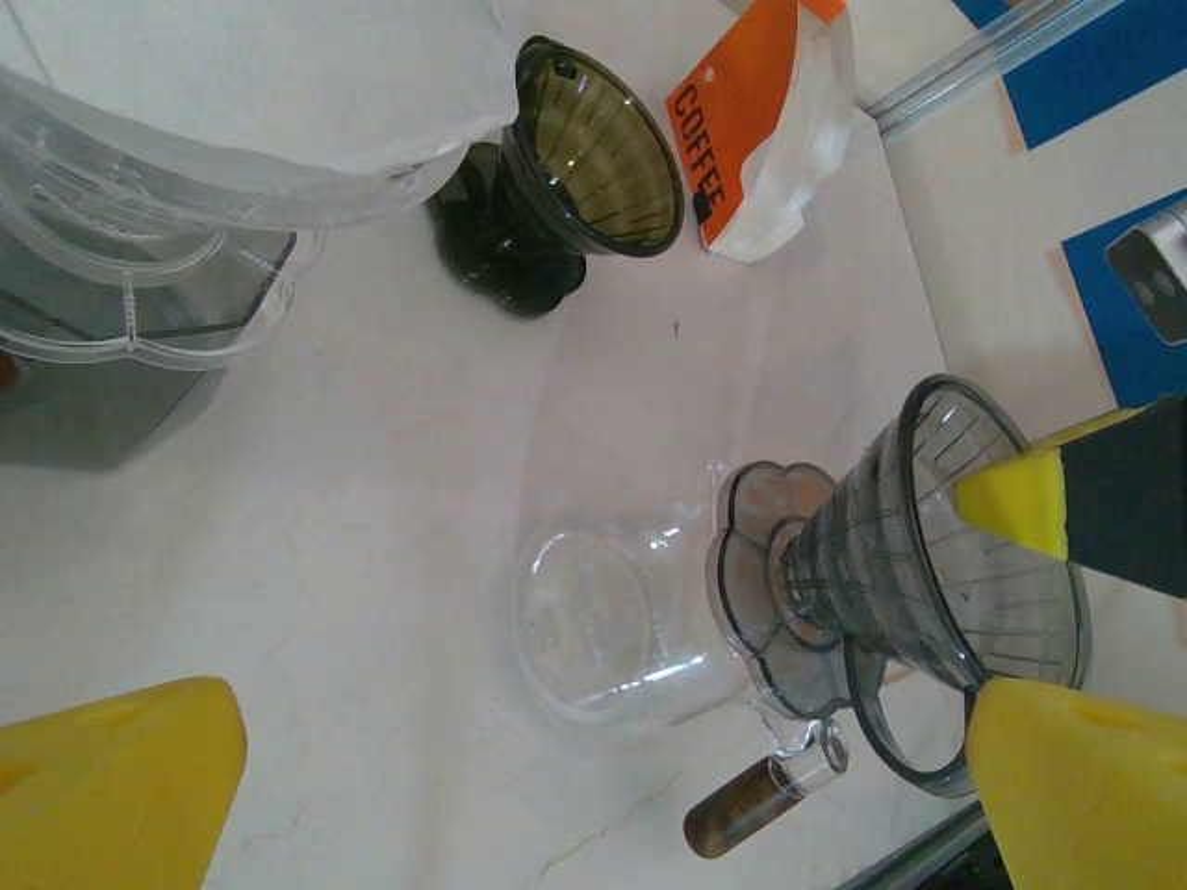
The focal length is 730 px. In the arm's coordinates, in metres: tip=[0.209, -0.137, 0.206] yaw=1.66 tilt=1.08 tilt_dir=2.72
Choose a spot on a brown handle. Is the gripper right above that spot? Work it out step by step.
Brown handle: at (752, 798)
Going straight down, the gripper lands at: (191, 752)
Error right in the picture ≈ 0.189 m
Error up in the picture ≈ -0.016 m
Picture right, in the arm's axes = (cos(yaw), sin(yaw)) = (cos(1.66), sin(1.66)) = (-0.089, 0.996)
Picture up, in the arm's axes = (-sin(yaw), cos(yaw)) = (-0.996, -0.089)
Move = error right · picture right + error up · picture up = 0.189 · (-0.089, 0.996) + (-0.016) · (-0.996, -0.089) = (-0.001, 0.190) m
Goal = tip + move = (0.209, -0.137) + (-0.001, 0.190) = (0.208, 0.053) m
Distance to move = √((-0.001)² + 0.190²) = 0.190 m
Lined up (within 0.02 m)? 0.190 ≥ 0.02, so no
